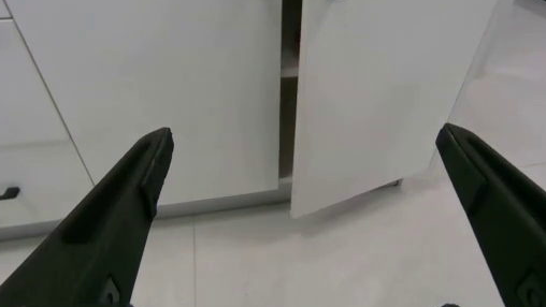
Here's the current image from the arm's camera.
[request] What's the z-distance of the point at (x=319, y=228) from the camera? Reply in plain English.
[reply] Relative to the camera, the point at (x=319, y=228) sits at a depth of 857 mm.
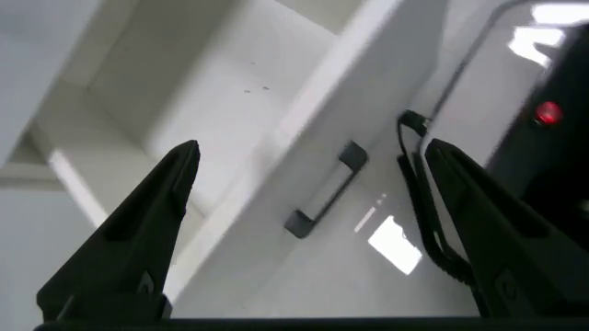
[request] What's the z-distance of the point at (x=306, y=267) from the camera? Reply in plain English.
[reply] Relative to the camera, the point at (x=306, y=267) sits at a depth of 727 mm.
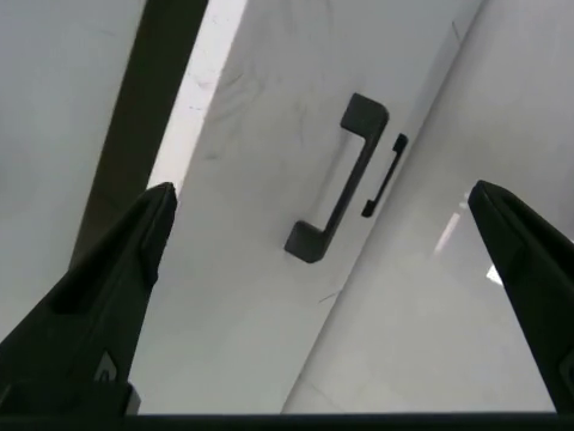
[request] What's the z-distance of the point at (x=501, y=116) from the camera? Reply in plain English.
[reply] Relative to the camera, the point at (x=501, y=116) sits at a depth of 556 mm.
